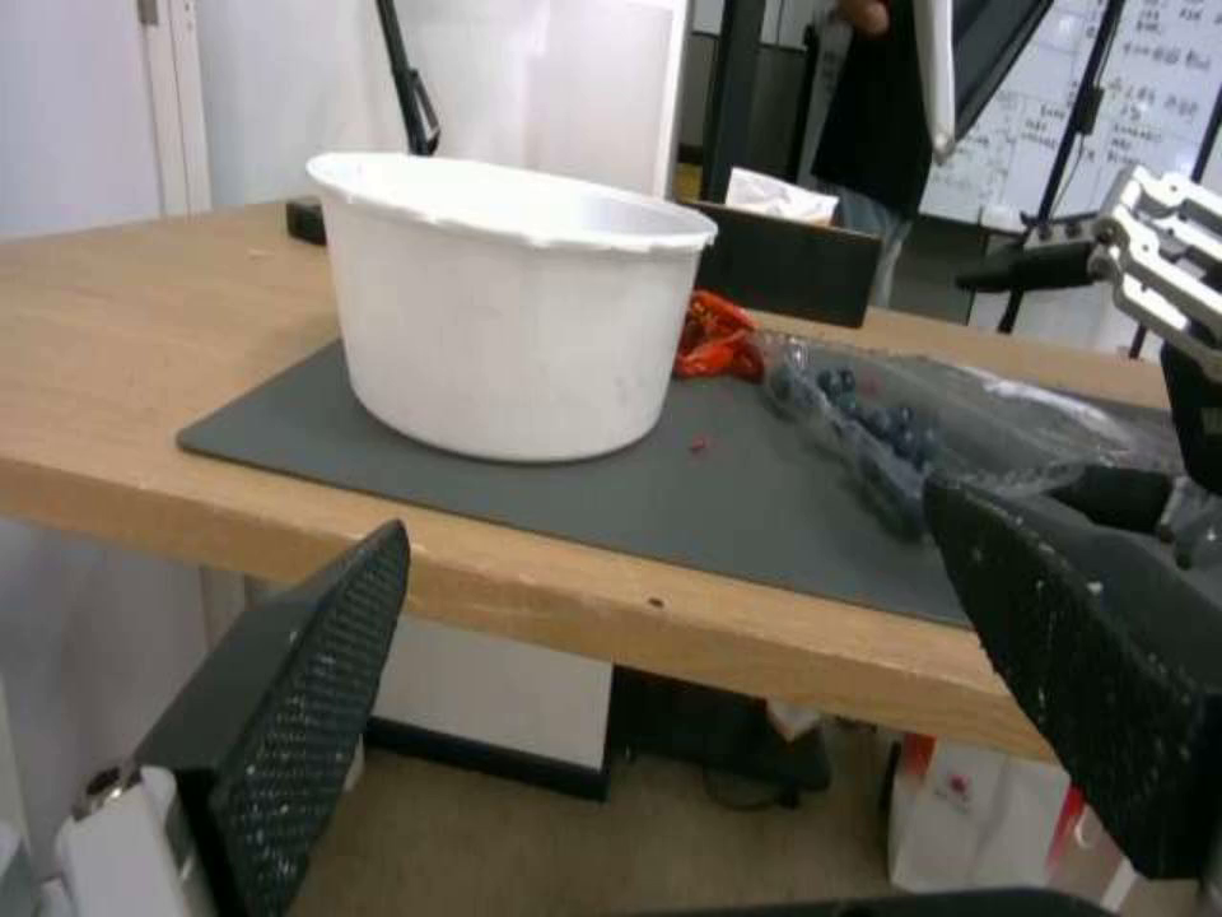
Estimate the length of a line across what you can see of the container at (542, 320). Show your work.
Physical size ≈ 17.8 cm
Edges: (335, 284), (676, 344)
Size in the image = √((676 - 335)² + (344 - 284)²) = 346 px
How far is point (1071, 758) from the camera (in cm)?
8.2
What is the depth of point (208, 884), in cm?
6.3
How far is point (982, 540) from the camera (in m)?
0.10
